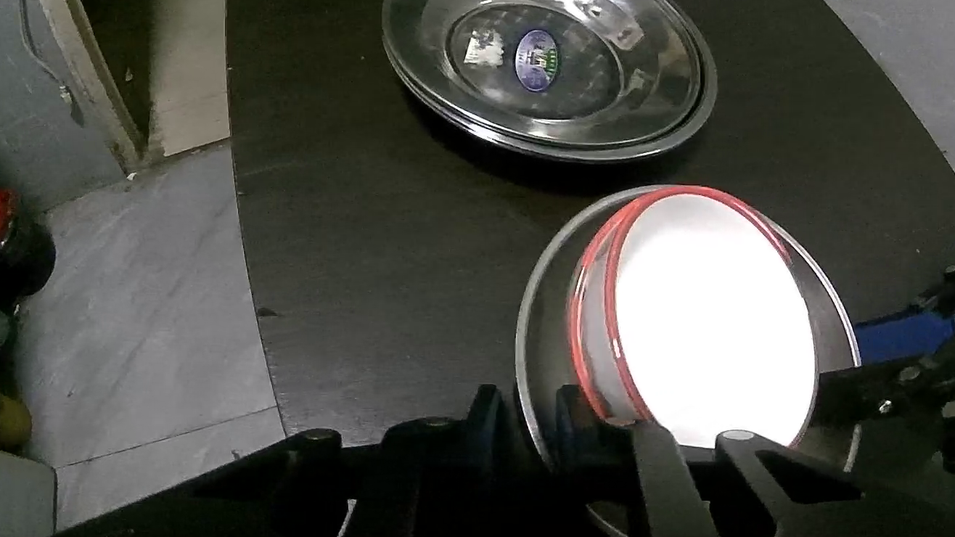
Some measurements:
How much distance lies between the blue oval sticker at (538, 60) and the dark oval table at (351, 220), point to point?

124 mm.

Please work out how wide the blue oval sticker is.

22 mm.

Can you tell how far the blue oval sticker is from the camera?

261 mm.

